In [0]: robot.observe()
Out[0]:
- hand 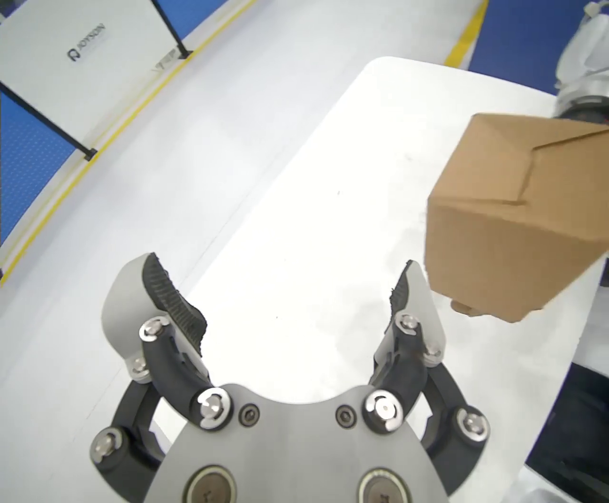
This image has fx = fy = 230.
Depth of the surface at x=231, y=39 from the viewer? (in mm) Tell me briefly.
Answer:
Its depth is about 2141 millimetres.
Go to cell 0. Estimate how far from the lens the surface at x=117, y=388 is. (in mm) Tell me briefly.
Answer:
Maybe 1193 millimetres.
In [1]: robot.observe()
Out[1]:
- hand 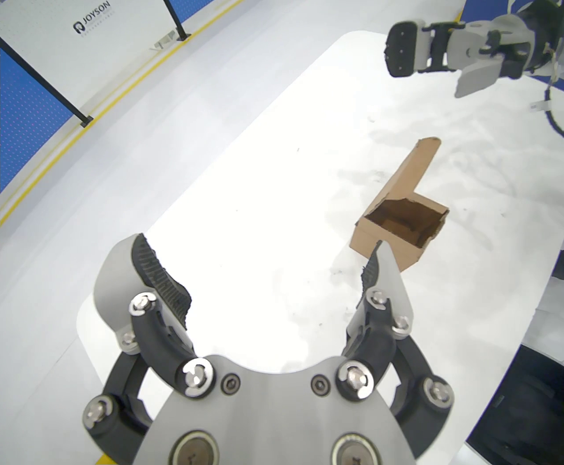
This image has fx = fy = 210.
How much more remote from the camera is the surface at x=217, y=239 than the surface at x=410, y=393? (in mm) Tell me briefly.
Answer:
Depth difference is 320 millimetres.
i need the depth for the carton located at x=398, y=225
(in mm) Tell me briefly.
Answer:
The camera is 331 millimetres from the carton located at x=398, y=225.
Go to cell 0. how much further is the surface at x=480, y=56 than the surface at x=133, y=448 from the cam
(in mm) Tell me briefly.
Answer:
981 millimetres more distance.
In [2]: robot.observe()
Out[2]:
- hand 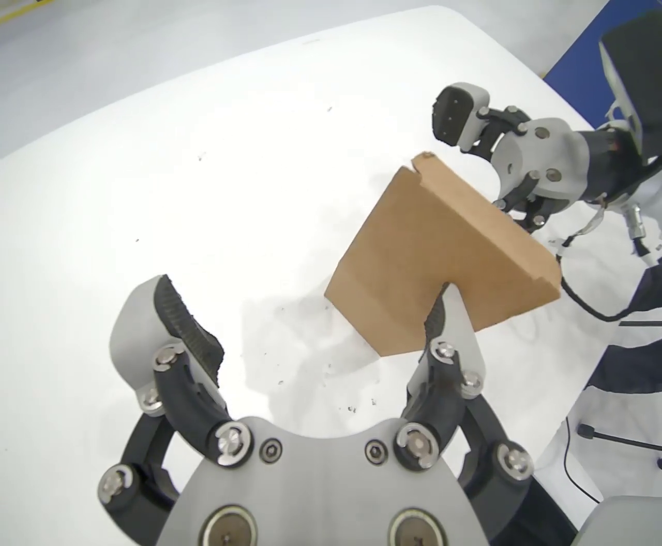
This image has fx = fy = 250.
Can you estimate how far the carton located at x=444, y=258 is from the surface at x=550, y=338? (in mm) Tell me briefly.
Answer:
Roughly 256 millimetres.
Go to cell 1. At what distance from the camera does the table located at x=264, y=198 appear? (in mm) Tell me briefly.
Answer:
Roughly 406 millimetres.
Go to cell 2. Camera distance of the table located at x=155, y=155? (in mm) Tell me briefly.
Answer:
Its depth is about 261 millimetres.
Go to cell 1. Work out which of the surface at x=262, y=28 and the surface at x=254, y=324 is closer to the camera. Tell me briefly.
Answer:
The surface at x=254, y=324.
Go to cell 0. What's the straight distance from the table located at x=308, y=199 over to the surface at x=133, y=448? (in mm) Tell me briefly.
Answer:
460 millimetres
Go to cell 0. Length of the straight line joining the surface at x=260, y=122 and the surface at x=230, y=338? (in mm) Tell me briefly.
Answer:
They're about 1644 millimetres apart.
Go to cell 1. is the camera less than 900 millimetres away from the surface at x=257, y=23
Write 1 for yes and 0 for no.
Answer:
0
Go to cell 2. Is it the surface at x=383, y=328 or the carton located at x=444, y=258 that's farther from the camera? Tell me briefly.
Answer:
It's the surface at x=383, y=328.
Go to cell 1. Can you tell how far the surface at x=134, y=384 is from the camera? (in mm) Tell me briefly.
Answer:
Somewhere near 68 millimetres.
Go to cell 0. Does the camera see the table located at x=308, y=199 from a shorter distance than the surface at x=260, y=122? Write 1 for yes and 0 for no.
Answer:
1
